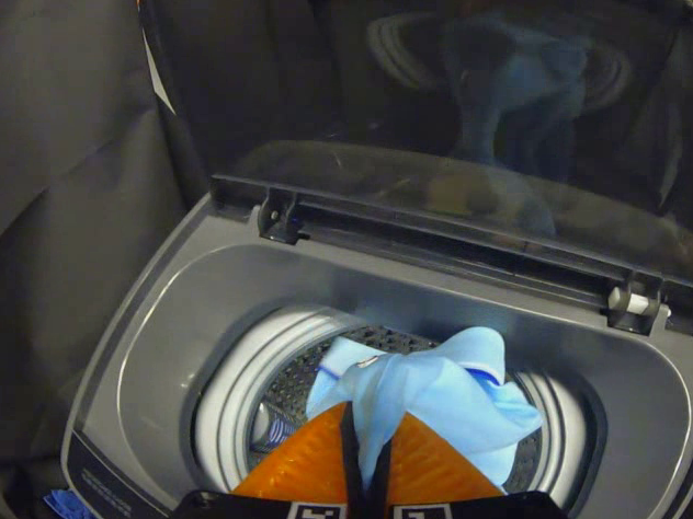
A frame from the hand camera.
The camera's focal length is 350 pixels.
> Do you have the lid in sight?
yes
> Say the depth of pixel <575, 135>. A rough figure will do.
0.14 m
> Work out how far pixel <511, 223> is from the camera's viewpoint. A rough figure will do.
0.19 m
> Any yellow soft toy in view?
no
